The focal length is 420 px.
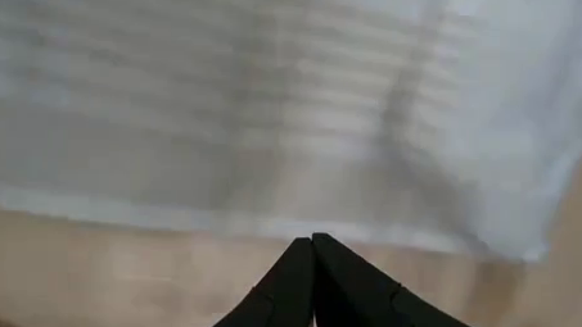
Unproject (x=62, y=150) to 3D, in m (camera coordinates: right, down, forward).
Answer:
(-0.071, -0.004, 0.127)

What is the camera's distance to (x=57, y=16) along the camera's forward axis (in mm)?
121

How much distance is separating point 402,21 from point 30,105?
13.2cm

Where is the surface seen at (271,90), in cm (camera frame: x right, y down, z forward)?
(-0.7, -2.6, 14.8)

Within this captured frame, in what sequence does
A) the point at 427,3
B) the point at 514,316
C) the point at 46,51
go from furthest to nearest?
the point at 514,316, the point at 427,3, the point at 46,51

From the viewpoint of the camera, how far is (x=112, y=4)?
12.5cm

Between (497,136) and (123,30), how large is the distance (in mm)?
158

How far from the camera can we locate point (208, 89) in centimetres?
14.0

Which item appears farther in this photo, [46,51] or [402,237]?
[402,237]

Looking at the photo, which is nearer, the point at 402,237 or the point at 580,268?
the point at 402,237

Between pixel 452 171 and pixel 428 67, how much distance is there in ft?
0.15

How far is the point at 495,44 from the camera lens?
178mm

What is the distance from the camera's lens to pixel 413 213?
179 mm

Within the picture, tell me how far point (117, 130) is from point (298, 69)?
6.5 centimetres

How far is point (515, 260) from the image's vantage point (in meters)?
0.20

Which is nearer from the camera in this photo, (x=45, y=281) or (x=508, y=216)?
(x=45, y=281)

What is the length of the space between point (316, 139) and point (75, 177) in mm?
84

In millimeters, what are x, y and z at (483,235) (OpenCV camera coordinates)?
(90, 34, 195)

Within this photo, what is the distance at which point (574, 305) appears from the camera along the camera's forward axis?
0.23m

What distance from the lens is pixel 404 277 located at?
18.3cm

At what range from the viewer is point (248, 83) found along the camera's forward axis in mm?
144

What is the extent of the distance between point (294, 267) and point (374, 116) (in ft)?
0.32

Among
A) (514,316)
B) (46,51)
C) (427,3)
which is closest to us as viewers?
(46,51)
